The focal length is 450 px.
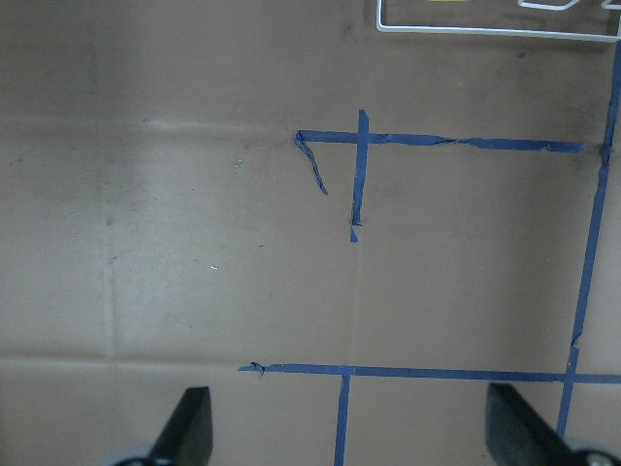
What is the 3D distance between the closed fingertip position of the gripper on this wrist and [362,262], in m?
0.30

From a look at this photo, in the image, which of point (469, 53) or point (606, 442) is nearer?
point (469, 53)

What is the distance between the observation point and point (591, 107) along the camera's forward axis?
16.84 inches

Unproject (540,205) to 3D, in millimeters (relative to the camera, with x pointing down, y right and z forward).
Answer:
(-25, 223, 445)

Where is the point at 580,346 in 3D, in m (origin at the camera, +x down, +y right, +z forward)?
(0.122, 0.280, 0.472)

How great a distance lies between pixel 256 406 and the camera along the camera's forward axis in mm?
481

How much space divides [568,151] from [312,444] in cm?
40.1

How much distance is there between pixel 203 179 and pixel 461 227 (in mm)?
259

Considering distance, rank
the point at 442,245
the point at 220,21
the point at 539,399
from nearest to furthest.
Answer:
the point at 220,21 < the point at 442,245 < the point at 539,399

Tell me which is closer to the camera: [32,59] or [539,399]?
[32,59]

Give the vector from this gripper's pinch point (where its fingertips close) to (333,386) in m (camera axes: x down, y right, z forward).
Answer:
(0.107, 0.008, 0.318)

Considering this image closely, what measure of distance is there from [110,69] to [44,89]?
0.07m

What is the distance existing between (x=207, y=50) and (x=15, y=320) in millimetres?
337

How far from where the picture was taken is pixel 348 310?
0.46 metres

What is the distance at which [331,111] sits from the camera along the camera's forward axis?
16.78 inches

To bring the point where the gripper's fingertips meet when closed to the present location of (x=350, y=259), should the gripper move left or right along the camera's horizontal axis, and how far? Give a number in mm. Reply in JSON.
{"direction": "right", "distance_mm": 25}

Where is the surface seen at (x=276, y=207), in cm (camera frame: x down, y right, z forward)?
(-2.3, -3.9, 44.2)

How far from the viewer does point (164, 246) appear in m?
0.45

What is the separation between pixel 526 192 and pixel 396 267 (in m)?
0.15

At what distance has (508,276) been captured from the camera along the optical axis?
0.46 m

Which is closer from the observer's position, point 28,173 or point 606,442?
point 28,173

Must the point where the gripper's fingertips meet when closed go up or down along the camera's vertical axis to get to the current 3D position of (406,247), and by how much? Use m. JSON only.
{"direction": "up", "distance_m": 0.043}

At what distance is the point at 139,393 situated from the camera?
0.48m

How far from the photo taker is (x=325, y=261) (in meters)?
0.45

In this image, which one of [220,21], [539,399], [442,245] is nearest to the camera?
[220,21]

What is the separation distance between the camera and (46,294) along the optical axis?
0.46 metres

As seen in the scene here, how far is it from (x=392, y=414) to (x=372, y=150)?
0.922 ft
